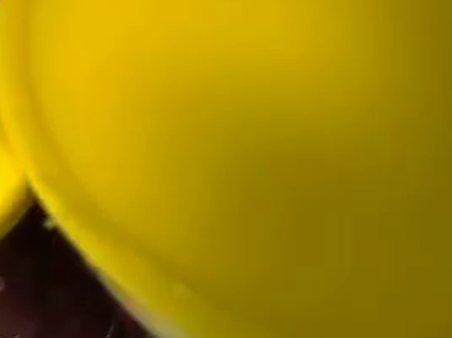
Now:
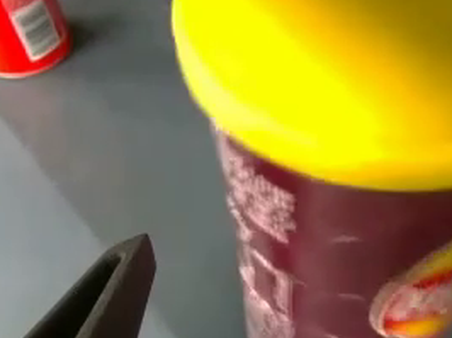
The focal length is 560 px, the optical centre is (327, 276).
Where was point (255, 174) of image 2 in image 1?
moved
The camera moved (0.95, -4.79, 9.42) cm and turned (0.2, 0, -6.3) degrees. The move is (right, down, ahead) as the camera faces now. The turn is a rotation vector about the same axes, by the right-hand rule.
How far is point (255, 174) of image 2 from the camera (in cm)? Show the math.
In image 1: it moved, so can't triangulate
Depth by eye ≈ 8.8 cm
